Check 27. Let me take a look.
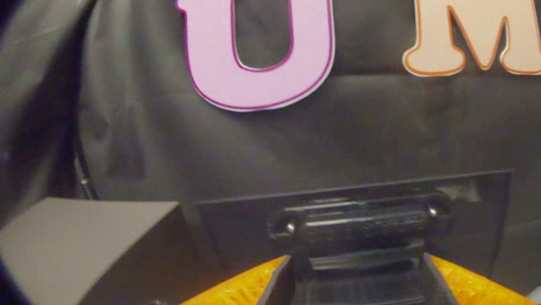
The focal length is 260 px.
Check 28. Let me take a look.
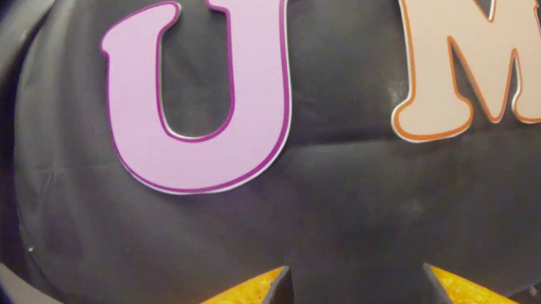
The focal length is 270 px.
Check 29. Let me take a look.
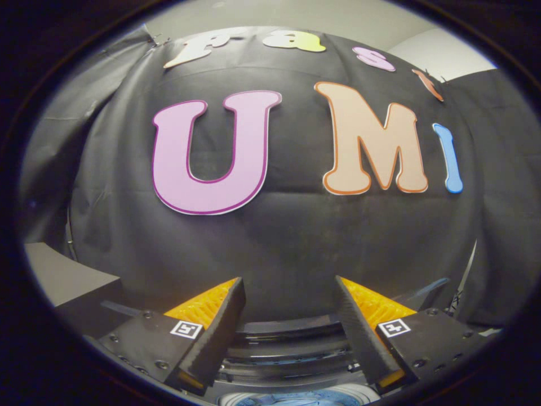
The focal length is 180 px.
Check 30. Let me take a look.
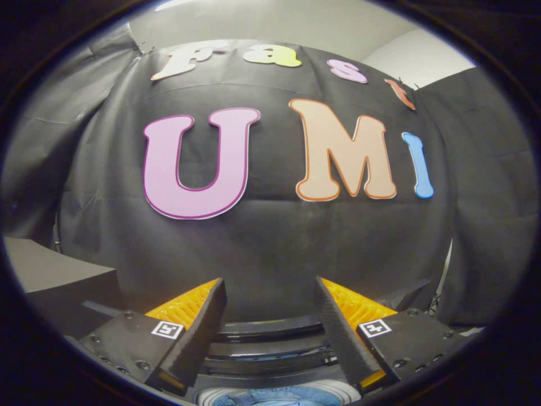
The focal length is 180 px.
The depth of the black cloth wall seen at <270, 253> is 390 millimeters.
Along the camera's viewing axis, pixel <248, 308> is 364 millimeters out.
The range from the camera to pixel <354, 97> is 503 millimeters.
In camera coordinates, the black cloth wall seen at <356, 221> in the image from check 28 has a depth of 296 millimeters.
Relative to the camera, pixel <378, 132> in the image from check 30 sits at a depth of 482 millimeters.
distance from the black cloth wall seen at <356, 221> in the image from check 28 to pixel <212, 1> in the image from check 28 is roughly 374 millimeters
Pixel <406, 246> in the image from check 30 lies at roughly 444 millimeters from the camera.
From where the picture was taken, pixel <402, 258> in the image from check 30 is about 436 millimeters away.
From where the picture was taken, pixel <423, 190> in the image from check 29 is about 368 millimeters away.
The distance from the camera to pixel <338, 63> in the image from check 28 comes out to 285 millimeters.
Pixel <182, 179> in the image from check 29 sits 358 millimeters from the camera.
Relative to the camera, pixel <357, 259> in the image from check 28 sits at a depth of 299 millimeters.
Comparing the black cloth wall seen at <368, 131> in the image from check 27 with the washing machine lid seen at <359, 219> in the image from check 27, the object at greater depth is the black cloth wall.
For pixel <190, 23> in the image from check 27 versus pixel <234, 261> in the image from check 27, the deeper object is pixel <190, 23> in the image from check 27.
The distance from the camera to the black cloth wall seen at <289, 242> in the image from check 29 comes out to 353 millimeters.
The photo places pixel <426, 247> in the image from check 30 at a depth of 460 millimeters.
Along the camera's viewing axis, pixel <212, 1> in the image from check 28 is 300 millimeters out.
